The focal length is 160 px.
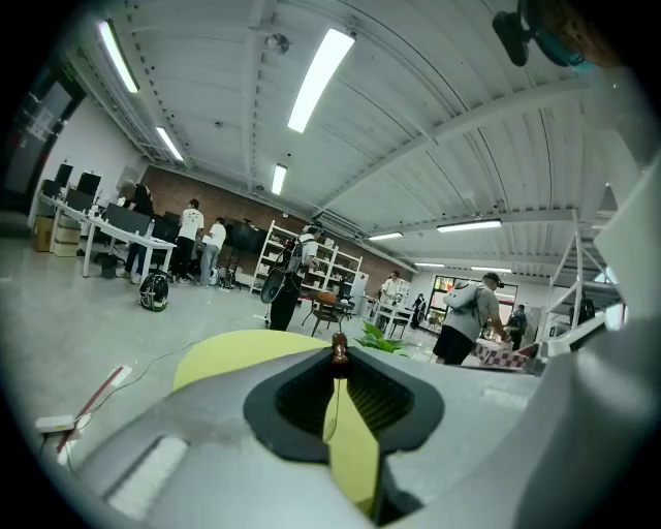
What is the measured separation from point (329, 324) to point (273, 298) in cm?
150.0

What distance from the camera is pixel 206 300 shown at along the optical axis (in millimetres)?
2063

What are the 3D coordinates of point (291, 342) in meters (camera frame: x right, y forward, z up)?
(-0.149, 0.515, -0.269)

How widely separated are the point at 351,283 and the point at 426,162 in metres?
3.498

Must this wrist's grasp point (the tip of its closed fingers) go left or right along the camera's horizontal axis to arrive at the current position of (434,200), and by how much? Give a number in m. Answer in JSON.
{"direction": "right", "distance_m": 1.741}

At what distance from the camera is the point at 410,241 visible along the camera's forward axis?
4026 millimetres

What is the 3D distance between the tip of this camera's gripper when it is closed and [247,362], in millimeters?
368

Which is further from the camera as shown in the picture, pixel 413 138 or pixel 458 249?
pixel 458 249

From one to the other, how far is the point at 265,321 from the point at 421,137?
10.166ft

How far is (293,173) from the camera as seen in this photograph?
2848mm

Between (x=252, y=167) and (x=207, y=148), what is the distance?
1133mm

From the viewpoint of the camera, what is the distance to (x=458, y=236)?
293.4cm

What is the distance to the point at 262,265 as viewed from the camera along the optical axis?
356.9 cm

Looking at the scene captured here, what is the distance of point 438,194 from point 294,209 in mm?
3566

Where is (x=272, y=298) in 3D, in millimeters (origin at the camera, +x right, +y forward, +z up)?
(-757, 1834, -381)

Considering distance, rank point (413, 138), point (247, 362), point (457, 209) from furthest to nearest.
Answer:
point (457, 209)
point (413, 138)
point (247, 362)

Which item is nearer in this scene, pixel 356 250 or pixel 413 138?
pixel 413 138

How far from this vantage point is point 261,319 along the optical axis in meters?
2.208

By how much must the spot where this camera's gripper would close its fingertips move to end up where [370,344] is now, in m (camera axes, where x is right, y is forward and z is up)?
(0.083, 0.249, -0.139)

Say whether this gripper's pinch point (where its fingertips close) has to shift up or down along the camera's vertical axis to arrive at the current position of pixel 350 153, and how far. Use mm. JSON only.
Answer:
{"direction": "up", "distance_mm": 1719}

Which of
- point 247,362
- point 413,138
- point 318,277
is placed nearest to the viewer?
point 247,362

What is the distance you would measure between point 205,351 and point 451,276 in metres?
5.545

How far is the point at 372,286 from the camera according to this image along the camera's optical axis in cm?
467.8

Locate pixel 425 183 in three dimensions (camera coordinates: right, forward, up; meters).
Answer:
(1.408, 2.029, 1.294)

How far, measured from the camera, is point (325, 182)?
290.5 cm

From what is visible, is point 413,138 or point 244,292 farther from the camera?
point 244,292

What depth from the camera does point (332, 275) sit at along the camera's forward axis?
14.385 feet
